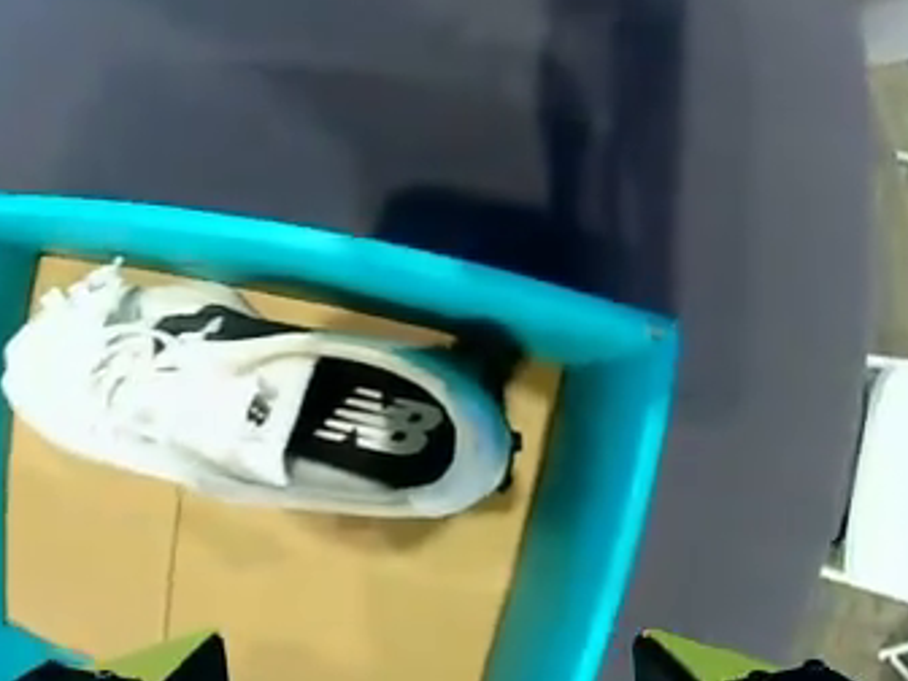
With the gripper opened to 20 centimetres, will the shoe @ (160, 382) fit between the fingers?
yes
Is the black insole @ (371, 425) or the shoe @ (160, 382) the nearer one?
shoe
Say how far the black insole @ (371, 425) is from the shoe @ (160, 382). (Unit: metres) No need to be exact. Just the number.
0.11
